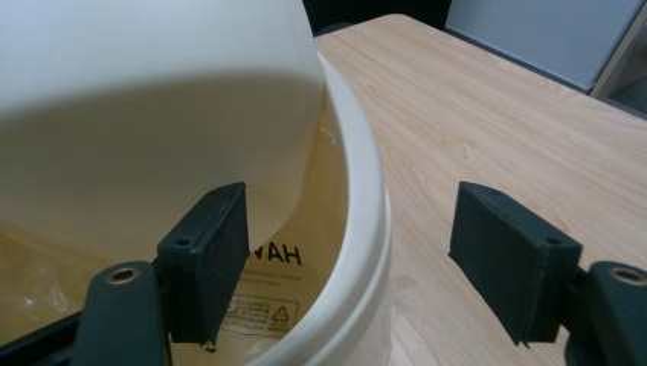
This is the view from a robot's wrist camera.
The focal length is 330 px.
<question>Is the spot at pixel <482, 244> more distant from the camera than 4.6 in?
(A) Yes (B) No</question>
<answer>B</answer>
<question>Please tell me the depth of the spot at pixel <377, 295> as seen from the camera.
(A) 3.7 in (B) 5.4 in (C) 2.5 in (D) 1.7 in</question>
<answer>A</answer>
<question>How far does the spot at pixel <556, 147> lie from the point of view of this shot?
(A) 12.5 in (B) 8.2 in</question>
<answer>A</answer>
